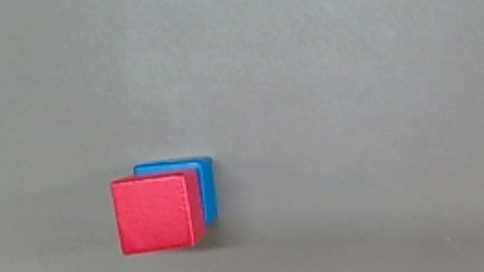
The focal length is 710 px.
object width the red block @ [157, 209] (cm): 5.3
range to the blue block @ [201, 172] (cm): 50.8
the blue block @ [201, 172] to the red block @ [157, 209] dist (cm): 6.6
